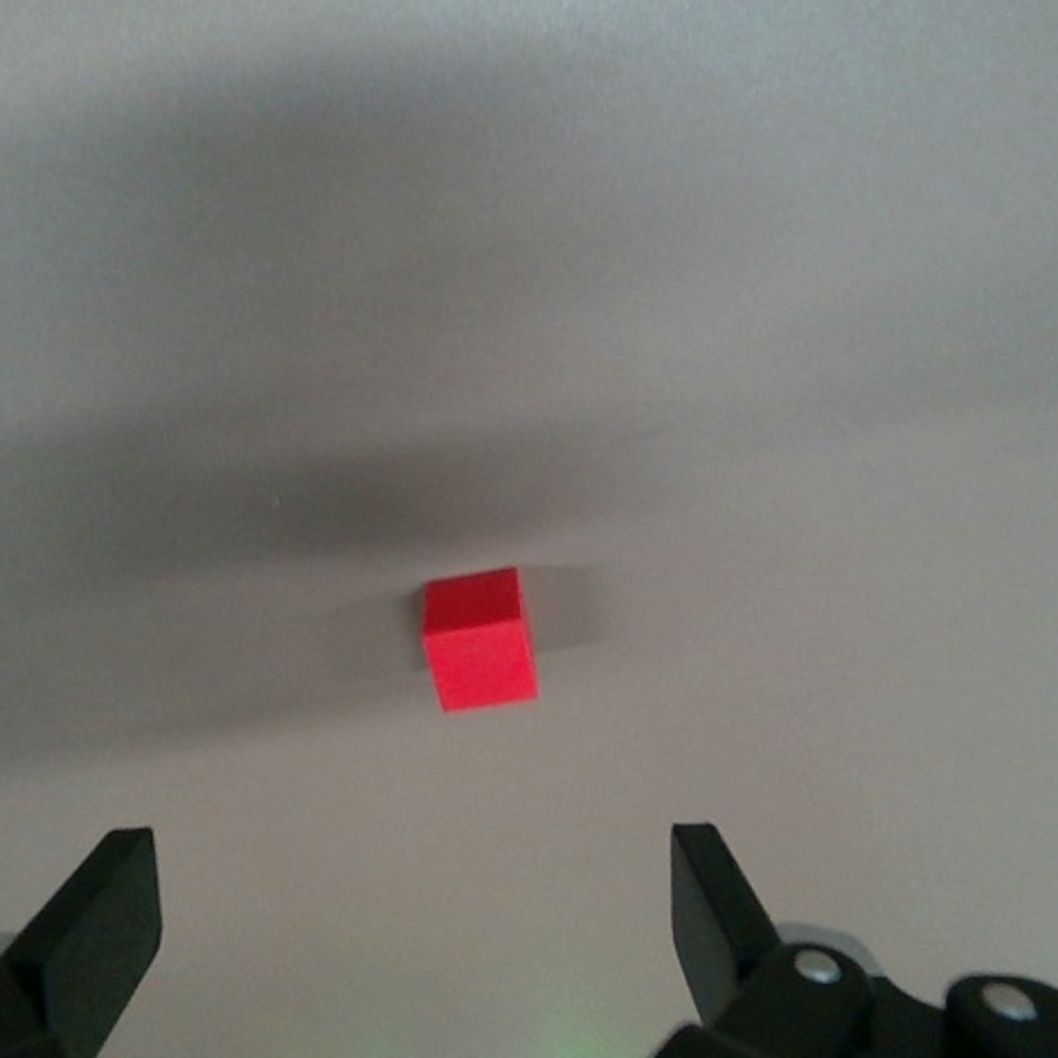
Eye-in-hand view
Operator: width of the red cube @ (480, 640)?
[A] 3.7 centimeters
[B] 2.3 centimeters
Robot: [A] 3.7 centimeters
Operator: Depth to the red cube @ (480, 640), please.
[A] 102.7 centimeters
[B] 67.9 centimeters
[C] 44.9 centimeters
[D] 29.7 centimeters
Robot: [D] 29.7 centimeters
